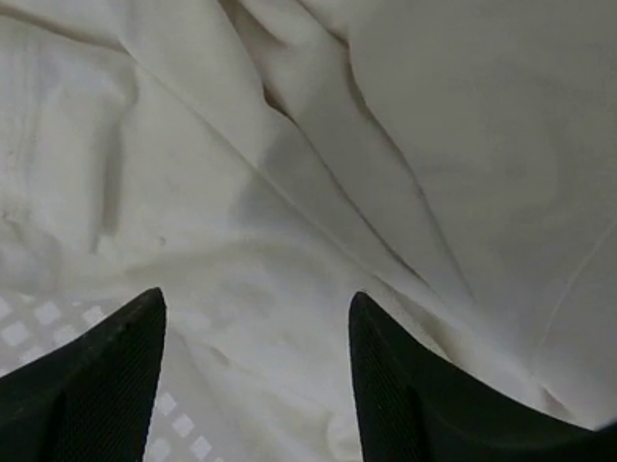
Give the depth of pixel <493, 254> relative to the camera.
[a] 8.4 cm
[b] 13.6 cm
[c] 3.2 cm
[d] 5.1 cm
b
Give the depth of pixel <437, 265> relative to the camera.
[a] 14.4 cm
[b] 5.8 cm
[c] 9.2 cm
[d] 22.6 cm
a
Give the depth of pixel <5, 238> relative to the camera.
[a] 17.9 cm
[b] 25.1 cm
a
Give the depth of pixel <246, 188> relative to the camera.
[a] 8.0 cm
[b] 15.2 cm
b
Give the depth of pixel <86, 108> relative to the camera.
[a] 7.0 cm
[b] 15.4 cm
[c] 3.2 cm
b
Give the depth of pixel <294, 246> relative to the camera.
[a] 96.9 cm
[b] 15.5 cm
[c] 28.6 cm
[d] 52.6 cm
b
